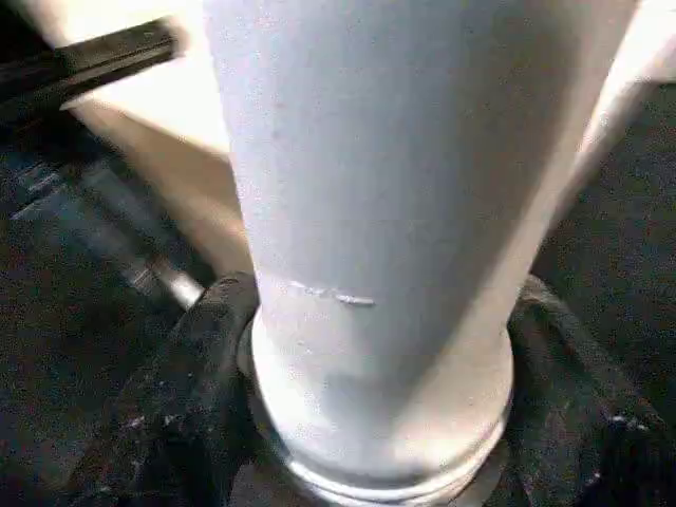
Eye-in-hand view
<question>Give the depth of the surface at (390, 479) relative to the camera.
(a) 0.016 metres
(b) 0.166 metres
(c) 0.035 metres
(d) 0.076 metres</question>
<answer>(d)</answer>
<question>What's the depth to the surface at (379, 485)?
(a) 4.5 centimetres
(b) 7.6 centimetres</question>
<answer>(b)</answer>
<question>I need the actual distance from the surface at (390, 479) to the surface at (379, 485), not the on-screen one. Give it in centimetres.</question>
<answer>0.2 centimetres.</answer>
